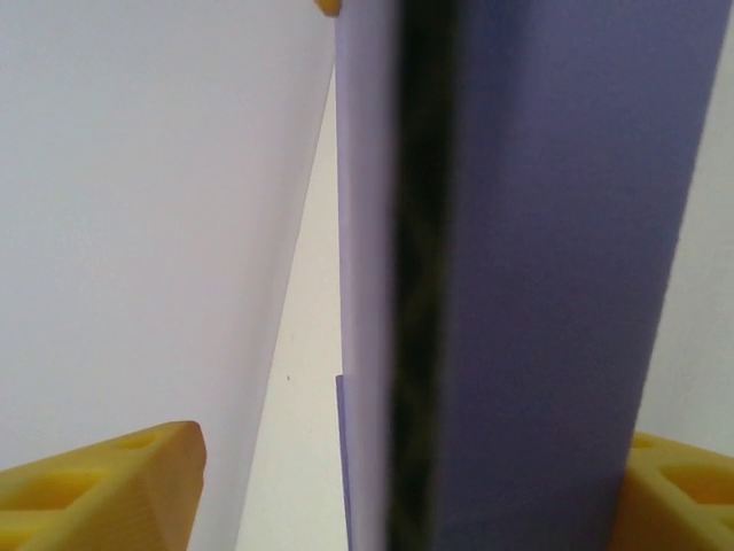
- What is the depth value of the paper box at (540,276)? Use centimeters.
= 5.5
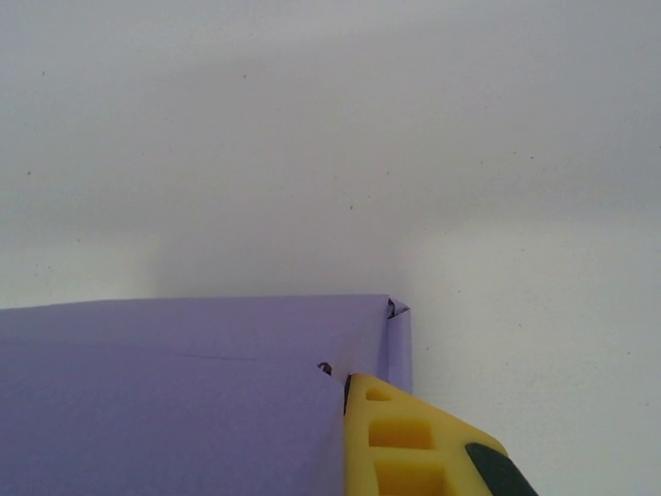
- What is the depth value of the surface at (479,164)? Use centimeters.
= 21.4
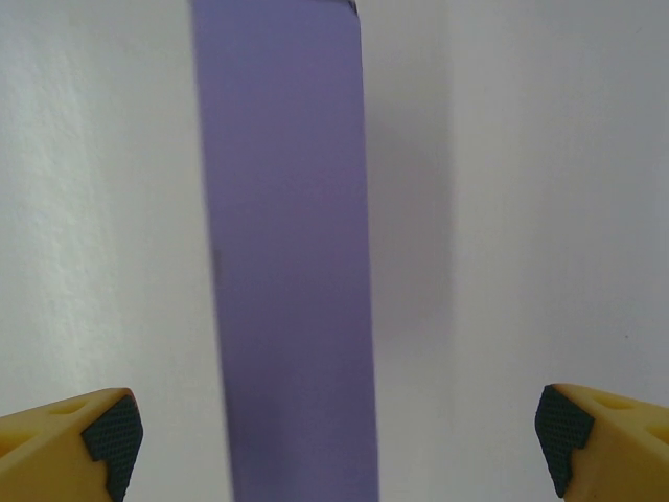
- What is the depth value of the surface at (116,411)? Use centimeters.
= 8.5
